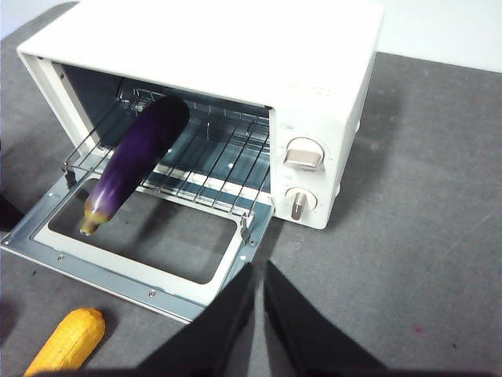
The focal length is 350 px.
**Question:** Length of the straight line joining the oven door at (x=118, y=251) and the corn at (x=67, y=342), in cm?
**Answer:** about 12.6 cm

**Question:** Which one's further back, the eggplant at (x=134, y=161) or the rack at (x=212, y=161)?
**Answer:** the rack

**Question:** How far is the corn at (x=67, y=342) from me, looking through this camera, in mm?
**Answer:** about 348 mm

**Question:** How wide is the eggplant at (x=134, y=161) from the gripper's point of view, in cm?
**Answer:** about 4.8 cm

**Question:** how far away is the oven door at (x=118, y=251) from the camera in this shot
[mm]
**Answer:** about 452 mm

